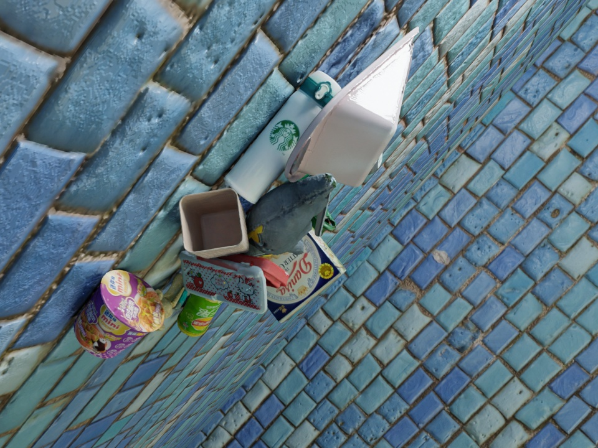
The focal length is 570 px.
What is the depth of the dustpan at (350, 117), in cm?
92.6
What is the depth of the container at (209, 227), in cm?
89.3
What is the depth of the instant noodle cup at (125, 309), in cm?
85.7
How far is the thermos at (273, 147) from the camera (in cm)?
89.1
